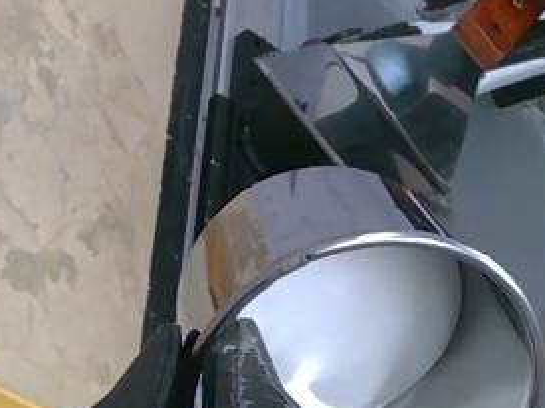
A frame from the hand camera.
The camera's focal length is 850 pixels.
(1) Given 140 cm, is point <125, 48> nearer the camera than that?
1. Yes
2. No
Solution: 1
(2) In terms of distance from the camera, does point <308, 222> exceed point <203, 6>?
1. Yes
2. No
Solution: 2
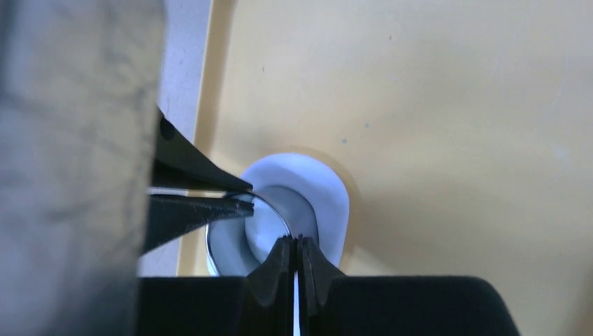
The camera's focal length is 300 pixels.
(3) Given 4.7 cm, is point <559, 81> nearer the camera than that?
1. Yes
2. No
Solution: 2
(4) In terms of distance from the camera, does point <312, 144> exceed point <499, 150>?
1. Yes
2. No
Solution: 1
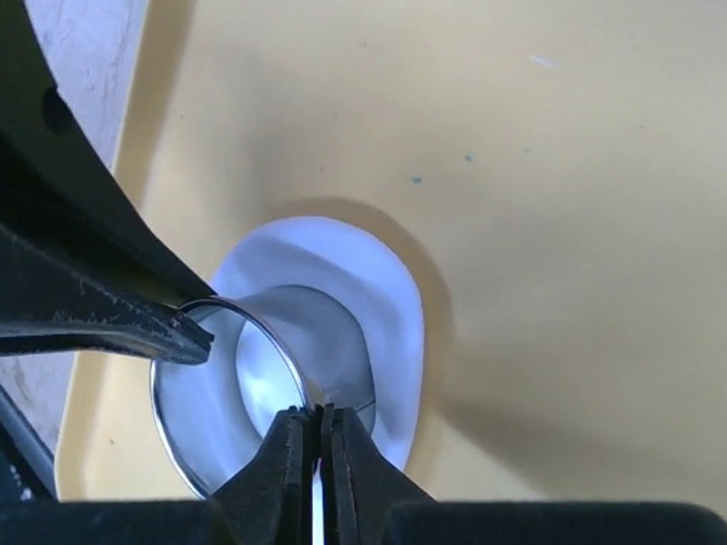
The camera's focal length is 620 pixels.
(5) Given 30 cm, is point <106, 237> nearer the camera than that?
1. Yes
2. No
Solution: 1
(6) In terms of distance from the camera, does point <364, 442> exceed point <516, 60>?
1. No
2. Yes
Solution: 1
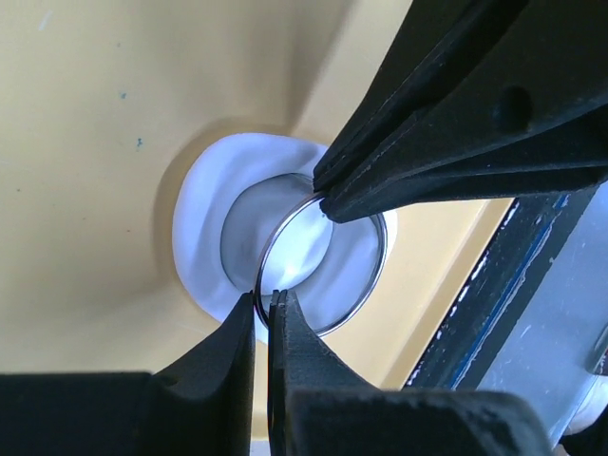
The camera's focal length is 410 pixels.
(7) Given 8 cm, is point <154, 414> nearer the camera than that?
1. Yes
2. No
Solution: 1
(8) In terms of distance from the camera, does point <363, 332> exceed point <39, 234>?
1. Yes
2. No
Solution: 1
